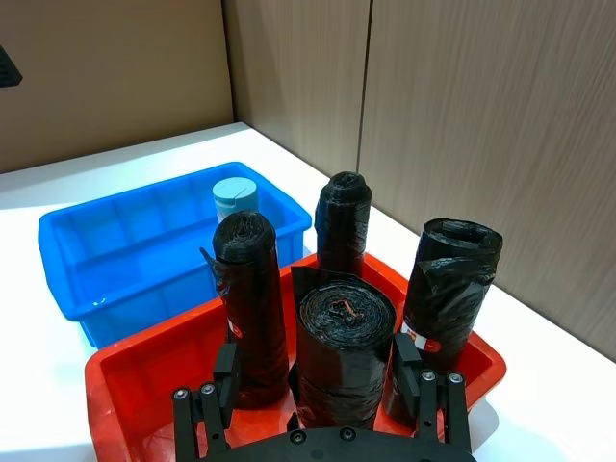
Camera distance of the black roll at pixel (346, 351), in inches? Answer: 6in
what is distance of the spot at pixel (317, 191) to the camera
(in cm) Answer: 59cm
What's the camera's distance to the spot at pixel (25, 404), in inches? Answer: 12in
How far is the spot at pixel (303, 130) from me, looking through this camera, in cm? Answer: 64cm
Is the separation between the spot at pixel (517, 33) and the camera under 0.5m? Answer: Yes
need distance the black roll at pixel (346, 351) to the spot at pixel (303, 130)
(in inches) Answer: 21in
